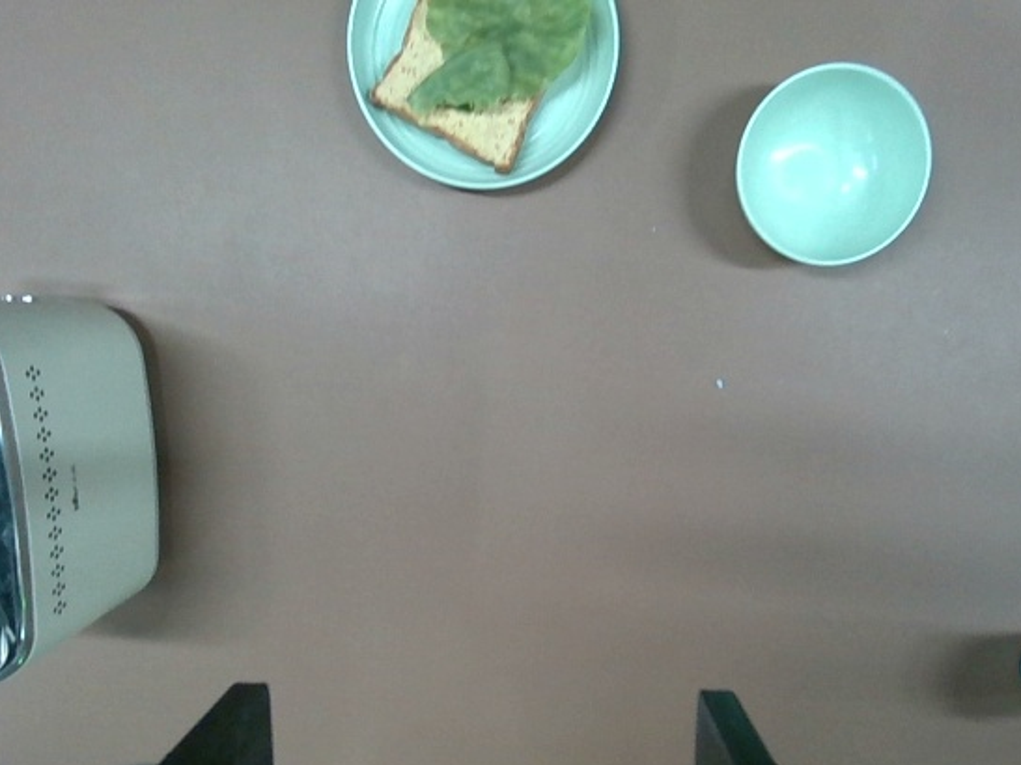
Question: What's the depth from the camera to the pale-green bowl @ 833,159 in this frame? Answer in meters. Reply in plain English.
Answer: The pale-green bowl @ 833,159 sits 0.536 m from the camera.

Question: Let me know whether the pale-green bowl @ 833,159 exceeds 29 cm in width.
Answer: no

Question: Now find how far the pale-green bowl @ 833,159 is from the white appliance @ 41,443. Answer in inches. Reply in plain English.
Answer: The Euclidean distance from the white appliance @ 41,443 to the pale-green bowl @ 833,159 measures 23.1 in.

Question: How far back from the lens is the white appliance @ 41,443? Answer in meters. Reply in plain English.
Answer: Along the camera's viewing axis, the white appliance @ 41,443 is 0.461 m out.

